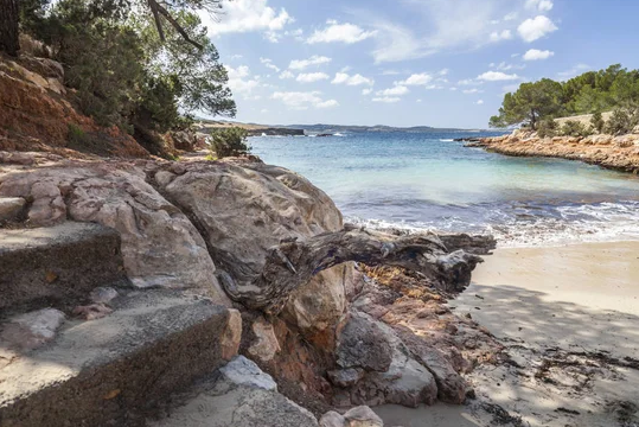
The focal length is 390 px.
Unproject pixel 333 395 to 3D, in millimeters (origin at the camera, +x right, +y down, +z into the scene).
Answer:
(104, 1366, 2925)

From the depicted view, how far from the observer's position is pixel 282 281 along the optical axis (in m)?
2.47

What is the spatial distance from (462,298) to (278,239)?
345 cm

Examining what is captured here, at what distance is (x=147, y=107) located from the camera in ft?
26.5

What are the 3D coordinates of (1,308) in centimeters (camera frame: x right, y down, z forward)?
(-125, 38, 151)

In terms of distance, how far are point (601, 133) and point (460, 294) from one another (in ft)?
128

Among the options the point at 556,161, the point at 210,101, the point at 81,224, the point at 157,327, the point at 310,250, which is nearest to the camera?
the point at 157,327

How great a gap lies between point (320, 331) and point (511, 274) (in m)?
4.36

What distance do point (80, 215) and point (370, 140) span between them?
6893cm

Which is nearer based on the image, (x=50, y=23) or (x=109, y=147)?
(x=109, y=147)

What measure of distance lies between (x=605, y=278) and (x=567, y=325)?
6.98 ft

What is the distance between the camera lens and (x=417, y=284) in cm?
556

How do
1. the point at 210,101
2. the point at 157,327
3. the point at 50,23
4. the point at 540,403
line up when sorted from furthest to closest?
the point at 210,101 > the point at 50,23 > the point at 540,403 > the point at 157,327

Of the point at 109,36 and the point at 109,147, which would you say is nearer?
the point at 109,147

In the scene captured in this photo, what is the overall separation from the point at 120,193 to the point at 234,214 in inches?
29.5

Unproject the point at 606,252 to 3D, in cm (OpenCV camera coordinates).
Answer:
(530, 72, 737)

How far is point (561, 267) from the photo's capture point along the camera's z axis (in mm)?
6534

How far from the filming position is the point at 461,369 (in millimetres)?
3631

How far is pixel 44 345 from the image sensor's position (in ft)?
4.42

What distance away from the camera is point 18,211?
6.63ft

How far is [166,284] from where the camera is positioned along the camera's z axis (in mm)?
2047

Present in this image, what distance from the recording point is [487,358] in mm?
3808

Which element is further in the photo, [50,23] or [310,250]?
[50,23]
